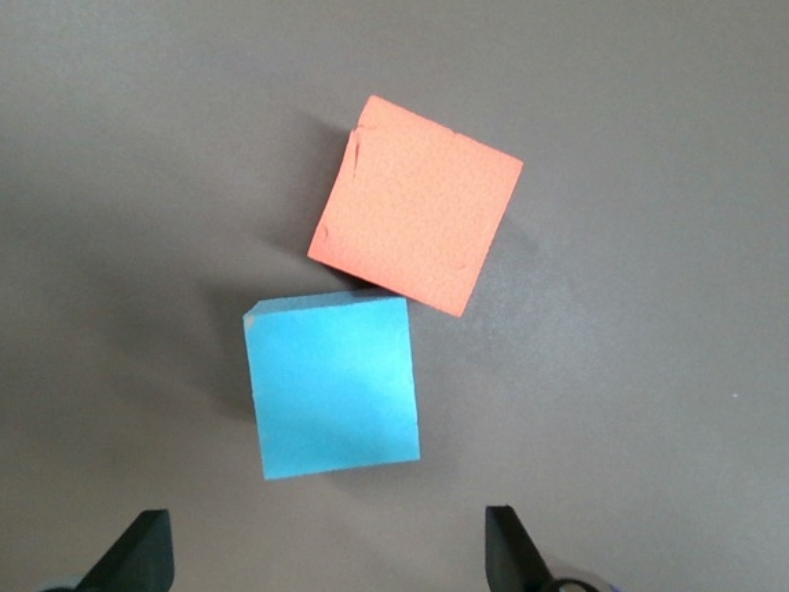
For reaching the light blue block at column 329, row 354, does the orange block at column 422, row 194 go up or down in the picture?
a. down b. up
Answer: a. down
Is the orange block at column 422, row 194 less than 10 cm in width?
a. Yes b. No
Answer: a. Yes
